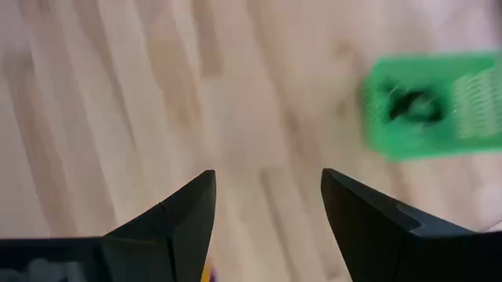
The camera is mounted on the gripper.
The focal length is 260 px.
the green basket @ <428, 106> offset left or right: 22.6 cm to the right
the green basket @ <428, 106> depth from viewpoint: 33.5 cm
